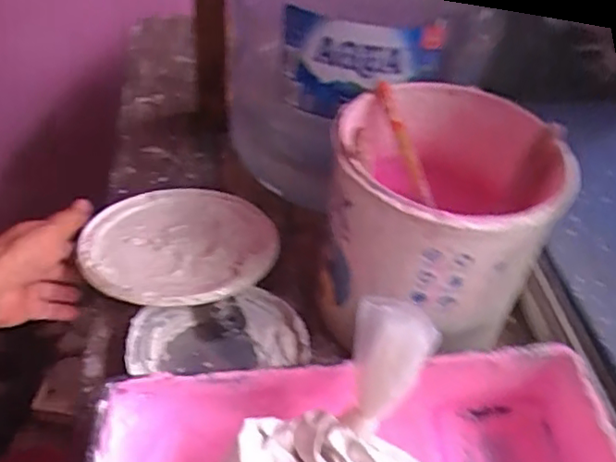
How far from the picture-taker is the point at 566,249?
23.07 inches

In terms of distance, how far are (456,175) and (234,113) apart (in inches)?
10.90

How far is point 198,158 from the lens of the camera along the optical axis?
0.69 metres

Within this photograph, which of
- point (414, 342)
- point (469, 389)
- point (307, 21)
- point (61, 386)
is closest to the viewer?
point (414, 342)

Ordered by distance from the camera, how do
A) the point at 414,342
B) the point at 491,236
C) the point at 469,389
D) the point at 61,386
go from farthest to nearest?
the point at 61,386 → the point at 469,389 → the point at 491,236 → the point at 414,342

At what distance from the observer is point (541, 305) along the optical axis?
0.54 m

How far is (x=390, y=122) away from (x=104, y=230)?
0.964ft

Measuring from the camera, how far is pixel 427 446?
46.1 centimetres

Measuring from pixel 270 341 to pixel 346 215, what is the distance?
5.43 inches

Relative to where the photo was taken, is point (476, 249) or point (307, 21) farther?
point (307, 21)

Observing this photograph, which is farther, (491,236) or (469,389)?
(469,389)

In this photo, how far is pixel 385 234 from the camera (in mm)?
442

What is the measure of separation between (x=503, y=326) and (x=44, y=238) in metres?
0.39

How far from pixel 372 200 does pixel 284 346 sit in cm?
17.3

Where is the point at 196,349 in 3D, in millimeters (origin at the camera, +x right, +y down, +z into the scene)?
(-94, 100, 520)

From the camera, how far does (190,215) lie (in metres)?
0.62

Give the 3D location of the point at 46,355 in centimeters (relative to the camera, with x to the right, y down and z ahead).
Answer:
(-49.7, 23.7, 117.5)

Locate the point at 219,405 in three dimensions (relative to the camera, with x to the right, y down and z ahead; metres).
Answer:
(-0.065, 0.128, 0.453)

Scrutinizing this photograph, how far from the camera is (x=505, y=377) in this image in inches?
18.50

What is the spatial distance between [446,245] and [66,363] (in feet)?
3.20

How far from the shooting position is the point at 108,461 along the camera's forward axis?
420 mm

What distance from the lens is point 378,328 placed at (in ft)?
1.22

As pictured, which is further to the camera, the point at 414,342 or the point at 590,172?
the point at 590,172
